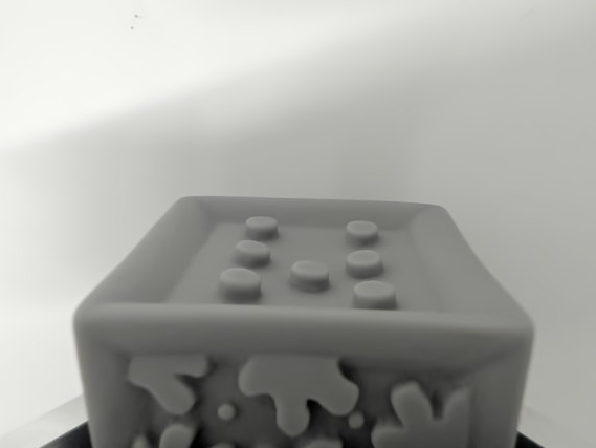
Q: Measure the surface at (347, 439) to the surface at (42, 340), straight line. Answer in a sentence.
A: The distance of the surface at (347, 439) from the surface at (42, 340) is about 0.099 metres.
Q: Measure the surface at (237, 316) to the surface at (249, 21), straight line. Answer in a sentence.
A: The distance of the surface at (237, 316) from the surface at (249, 21) is about 0.075 metres.
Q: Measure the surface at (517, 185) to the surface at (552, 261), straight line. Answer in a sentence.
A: The distance of the surface at (517, 185) from the surface at (552, 261) is about 0.022 metres.
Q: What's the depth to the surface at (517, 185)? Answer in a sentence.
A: The z-distance from the camera to the surface at (517, 185) is 0.128 metres.
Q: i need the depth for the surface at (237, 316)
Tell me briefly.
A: The depth at the surface at (237, 316) is 0.070 metres.
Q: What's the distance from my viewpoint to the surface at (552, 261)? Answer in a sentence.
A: Looking through the camera, the surface at (552, 261) is about 0.133 metres away.
